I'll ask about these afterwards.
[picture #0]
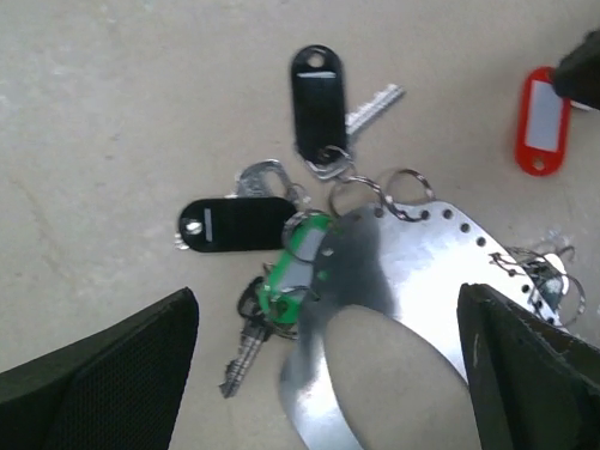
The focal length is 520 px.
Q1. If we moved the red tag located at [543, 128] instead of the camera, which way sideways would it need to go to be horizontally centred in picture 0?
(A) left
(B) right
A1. A

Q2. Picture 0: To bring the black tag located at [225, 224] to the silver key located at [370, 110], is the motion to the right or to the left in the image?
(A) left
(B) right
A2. B

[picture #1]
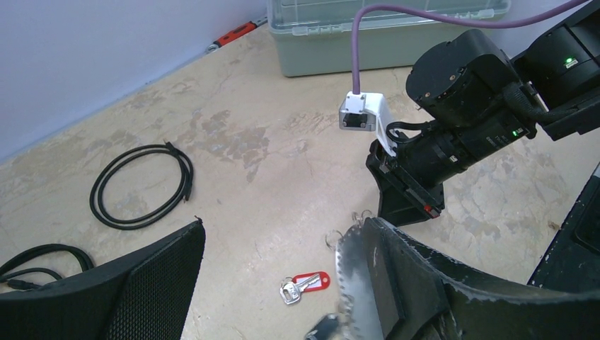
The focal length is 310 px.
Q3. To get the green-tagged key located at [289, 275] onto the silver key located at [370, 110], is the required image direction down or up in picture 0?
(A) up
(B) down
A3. A

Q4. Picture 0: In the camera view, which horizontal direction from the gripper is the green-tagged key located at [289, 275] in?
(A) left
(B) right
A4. A

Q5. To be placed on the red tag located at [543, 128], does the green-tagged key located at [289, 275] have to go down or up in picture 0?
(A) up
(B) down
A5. A

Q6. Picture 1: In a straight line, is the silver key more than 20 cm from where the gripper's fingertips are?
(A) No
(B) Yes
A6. B

